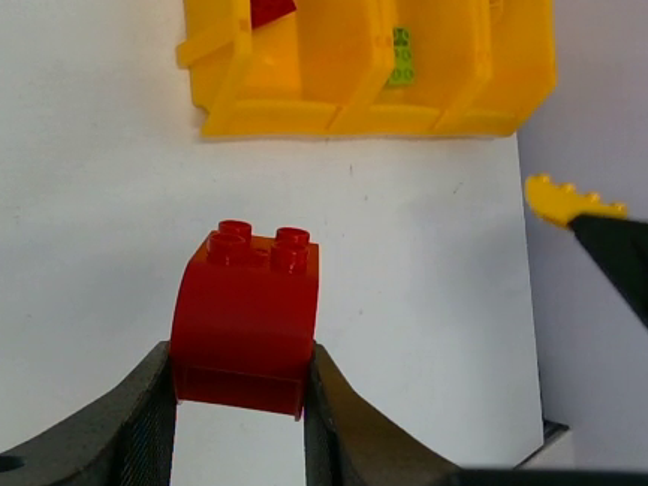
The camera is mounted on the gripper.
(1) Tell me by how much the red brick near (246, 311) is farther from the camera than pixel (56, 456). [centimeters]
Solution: 5.7cm.
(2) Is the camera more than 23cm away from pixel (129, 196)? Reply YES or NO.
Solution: YES.
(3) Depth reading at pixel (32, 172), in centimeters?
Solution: 33.0cm.
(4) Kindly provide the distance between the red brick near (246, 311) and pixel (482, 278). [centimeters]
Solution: 54.7cm.
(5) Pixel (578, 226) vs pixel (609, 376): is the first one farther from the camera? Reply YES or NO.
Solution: NO.
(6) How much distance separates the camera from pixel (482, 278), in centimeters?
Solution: 64.4cm.
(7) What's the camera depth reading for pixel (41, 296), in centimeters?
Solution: 33.2cm.
